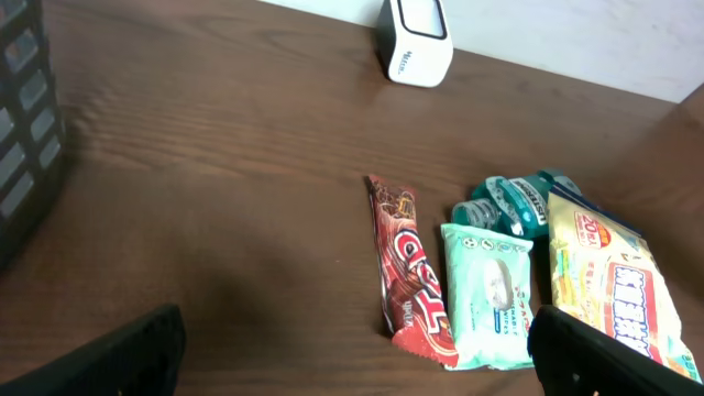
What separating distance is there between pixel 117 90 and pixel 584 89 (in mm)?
800

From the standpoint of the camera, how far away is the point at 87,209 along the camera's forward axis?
0.26 metres

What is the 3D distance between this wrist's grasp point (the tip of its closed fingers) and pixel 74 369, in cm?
5.9

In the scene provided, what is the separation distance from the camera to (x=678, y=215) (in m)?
0.53

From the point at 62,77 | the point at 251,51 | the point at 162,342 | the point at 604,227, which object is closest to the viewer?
the point at 162,342

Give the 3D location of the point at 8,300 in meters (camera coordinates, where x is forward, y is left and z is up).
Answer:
(0.208, 0.204, -0.060)

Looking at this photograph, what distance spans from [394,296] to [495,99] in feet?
1.38

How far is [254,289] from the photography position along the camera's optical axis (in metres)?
0.26

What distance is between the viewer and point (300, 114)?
393mm

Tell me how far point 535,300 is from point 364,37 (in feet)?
1.44

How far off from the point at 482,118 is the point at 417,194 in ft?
0.71

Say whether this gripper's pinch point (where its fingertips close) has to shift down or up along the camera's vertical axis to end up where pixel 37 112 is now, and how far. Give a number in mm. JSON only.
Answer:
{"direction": "up", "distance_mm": 81}

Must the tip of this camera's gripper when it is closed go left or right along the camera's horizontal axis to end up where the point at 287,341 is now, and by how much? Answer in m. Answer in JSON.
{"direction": "left", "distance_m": 0.045}

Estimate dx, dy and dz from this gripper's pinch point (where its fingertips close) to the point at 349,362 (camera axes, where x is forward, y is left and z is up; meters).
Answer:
(0.153, 0.003, -0.081)

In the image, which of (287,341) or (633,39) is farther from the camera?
(633,39)

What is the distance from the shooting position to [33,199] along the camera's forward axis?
217 millimetres

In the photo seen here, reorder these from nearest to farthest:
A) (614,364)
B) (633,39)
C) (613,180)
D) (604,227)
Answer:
(614,364)
(604,227)
(613,180)
(633,39)

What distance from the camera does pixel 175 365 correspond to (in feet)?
0.32

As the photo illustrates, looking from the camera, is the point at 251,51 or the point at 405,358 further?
the point at 251,51

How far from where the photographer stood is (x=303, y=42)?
19.27 inches

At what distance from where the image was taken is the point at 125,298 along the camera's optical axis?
0.749 ft

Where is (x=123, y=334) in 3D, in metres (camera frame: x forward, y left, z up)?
(0.076, 0.050, -0.029)

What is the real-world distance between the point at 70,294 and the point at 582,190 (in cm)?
55.6

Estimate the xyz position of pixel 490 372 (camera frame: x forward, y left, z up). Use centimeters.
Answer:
(27.7, -10.6, -13.6)

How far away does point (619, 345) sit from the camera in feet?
0.23

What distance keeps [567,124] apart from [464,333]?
1.583 ft

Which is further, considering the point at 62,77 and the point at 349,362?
the point at 62,77
